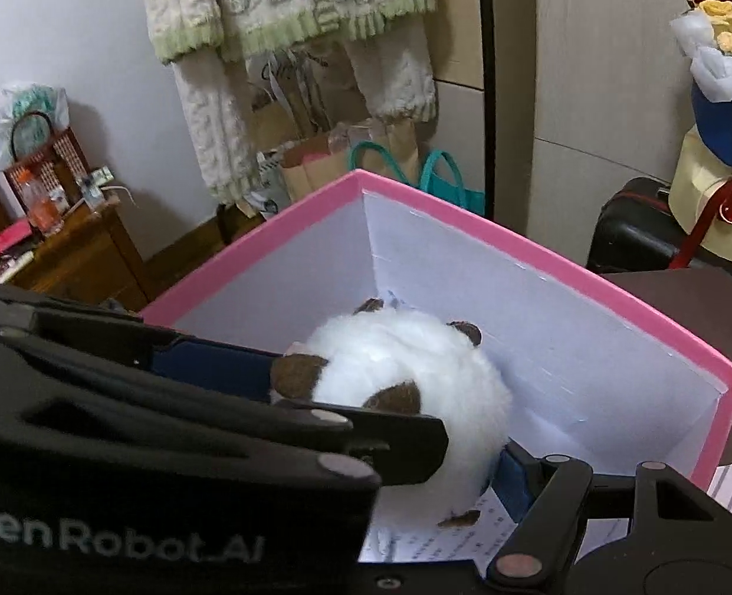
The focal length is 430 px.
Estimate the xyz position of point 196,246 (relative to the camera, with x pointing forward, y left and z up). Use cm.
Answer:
(152.1, 61.6, 19.3)

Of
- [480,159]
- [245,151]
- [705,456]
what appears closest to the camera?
[705,456]

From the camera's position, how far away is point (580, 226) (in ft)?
2.757

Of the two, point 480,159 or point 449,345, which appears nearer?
point 449,345

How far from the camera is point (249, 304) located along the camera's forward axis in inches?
8.46

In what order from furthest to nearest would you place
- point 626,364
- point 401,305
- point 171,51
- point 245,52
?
point 245,52 → point 171,51 → point 401,305 → point 626,364

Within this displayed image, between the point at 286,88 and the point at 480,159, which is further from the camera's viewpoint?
the point at 286,88

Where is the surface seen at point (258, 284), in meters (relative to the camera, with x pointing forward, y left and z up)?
(0.214, 0.053, 0.007)

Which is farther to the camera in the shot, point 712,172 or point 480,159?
point 480,159

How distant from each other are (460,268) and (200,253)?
4.913 feet

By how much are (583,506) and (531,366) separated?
0.139 m

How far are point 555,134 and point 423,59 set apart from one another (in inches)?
15.02

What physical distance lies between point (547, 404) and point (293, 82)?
131.4 centimetres

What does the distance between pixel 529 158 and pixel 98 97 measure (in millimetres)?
1195

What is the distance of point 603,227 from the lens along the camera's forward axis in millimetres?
597

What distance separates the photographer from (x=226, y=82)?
74.7 centimetres

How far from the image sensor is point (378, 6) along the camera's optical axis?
74.7 centimetres

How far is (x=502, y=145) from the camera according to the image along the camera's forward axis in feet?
3.356

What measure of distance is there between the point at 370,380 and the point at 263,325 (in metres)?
0.127

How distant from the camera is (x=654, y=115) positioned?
582 mm

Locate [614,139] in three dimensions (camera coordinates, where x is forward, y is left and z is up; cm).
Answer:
(66.7, -44.0, 29.6)

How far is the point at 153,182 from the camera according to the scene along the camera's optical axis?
1.290 meters

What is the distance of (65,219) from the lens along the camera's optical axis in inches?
34.69
